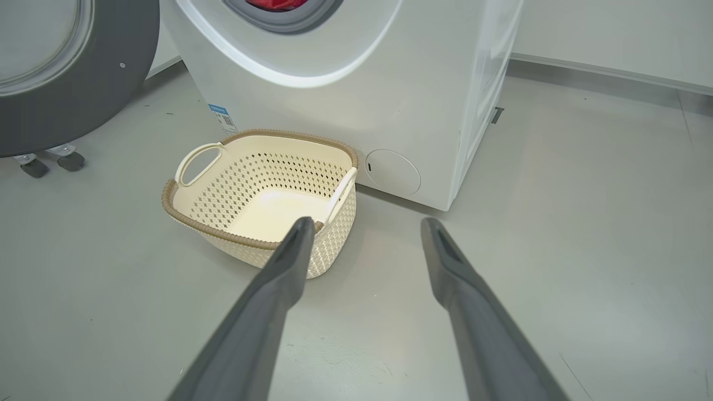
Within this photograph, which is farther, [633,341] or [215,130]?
[215,130]

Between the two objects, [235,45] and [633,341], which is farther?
[235,45]

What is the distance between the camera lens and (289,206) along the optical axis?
584 millimetres

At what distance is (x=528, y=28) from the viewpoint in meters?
0.70

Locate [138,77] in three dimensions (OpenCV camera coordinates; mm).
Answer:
(-368, -244, 449)

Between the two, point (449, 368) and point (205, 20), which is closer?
point (449, 368)

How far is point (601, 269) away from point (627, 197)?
20.5 centimetres

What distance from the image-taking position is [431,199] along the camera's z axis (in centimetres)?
49.7

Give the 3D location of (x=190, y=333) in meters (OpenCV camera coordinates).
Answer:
(-0.261, 0.178, 0.426)

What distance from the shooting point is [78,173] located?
0.77 meters

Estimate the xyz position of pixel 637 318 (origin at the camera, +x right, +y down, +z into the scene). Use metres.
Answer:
(0.411, 0.143, 0.374)

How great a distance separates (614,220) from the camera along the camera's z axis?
19.11 inches

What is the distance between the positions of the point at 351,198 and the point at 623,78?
33.18 inches

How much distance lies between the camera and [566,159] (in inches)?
23.63

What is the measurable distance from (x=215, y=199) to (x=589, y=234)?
688 millimetres

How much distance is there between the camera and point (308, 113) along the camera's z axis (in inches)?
19.20

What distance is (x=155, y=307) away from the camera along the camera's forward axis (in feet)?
1.52

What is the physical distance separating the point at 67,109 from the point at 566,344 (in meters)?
0.82

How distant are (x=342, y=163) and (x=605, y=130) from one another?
677 mm

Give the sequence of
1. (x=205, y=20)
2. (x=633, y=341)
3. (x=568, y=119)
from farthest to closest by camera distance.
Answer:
(x=568, y=119)
(x=205, y=20)
(x=633, y=341)

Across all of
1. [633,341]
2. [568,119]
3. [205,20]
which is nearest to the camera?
[633,341]

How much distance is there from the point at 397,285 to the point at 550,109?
0.68 meters

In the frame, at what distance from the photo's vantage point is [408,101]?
0.38 m
